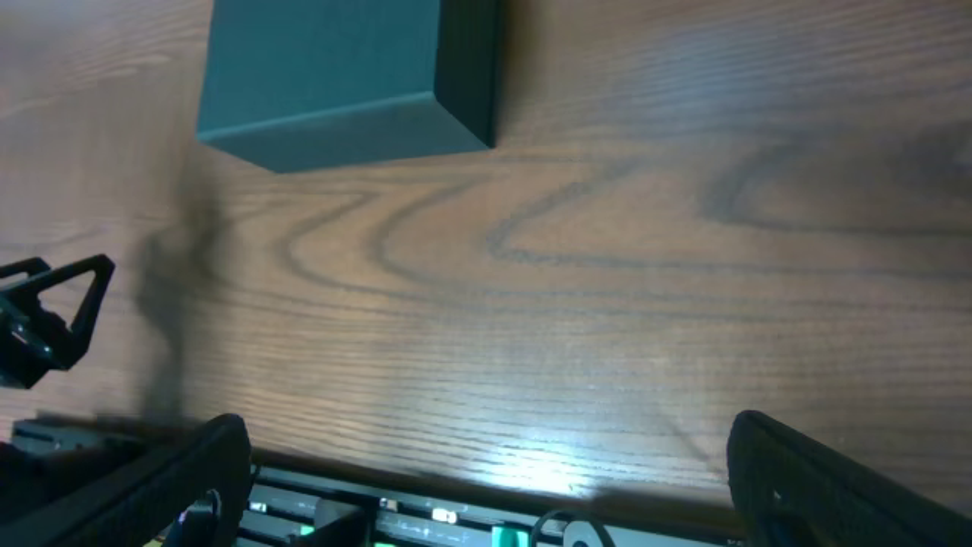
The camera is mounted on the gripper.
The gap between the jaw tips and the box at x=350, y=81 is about 25.8 cm.
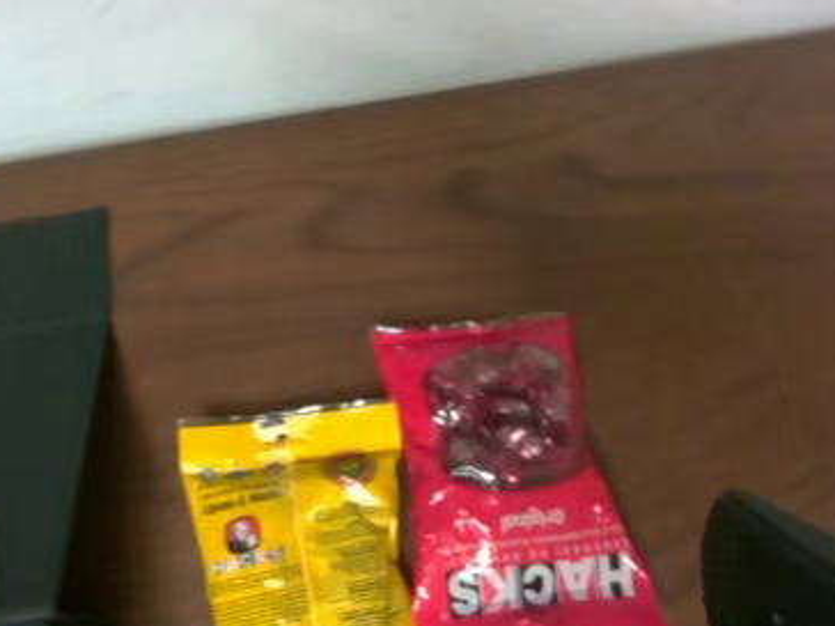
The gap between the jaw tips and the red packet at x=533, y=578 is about 29.3 cm.
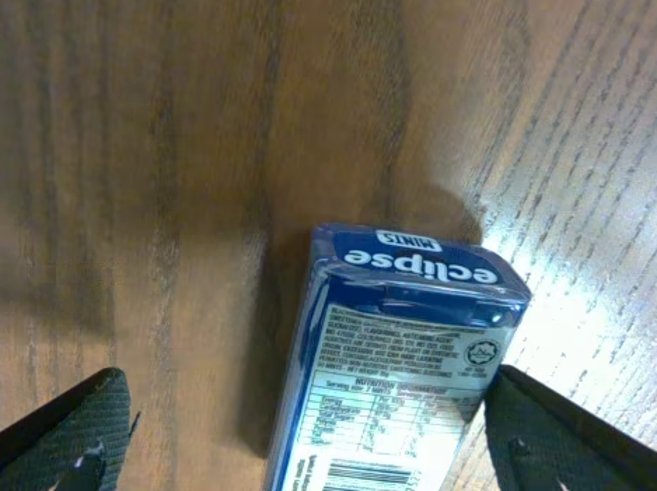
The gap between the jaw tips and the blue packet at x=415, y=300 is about 3.6 cm.
